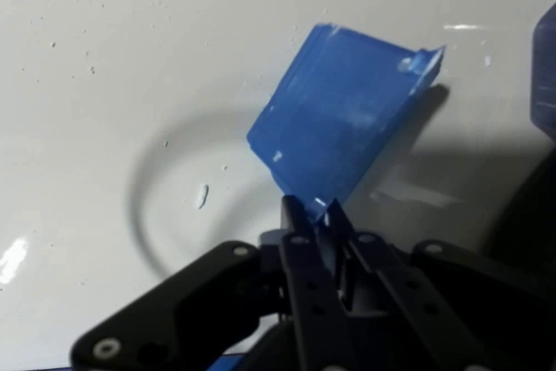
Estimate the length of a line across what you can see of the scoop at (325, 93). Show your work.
Actual size ~ 5.1 cm
Endpoints: (288, 67), (389, 140)
Size in pixels = sqrt((389 - 288)**2 + (140 - 67)**2) = 125 px
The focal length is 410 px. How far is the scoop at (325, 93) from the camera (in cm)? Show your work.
Distance = focal length * actual size / size in pixels = 410 * 5.1 / 125 = 16.7 cm
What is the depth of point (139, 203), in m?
0.211
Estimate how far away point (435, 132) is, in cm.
21.5
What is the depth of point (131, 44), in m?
0.187
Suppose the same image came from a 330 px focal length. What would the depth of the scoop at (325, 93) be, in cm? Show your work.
Distance = focal length * actual size / size in pixels = 330 * 5.1 / 125 = 13.5 cm
